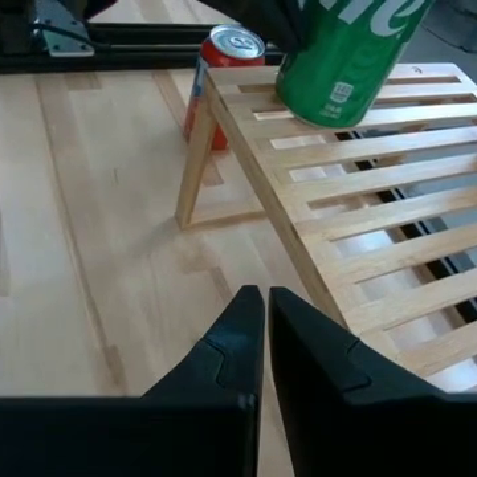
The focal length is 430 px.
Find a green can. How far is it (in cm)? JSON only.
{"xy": [361, 31], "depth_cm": 23.6}
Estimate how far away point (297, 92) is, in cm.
27.8
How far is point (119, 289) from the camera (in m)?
0.370
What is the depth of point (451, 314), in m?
0.437
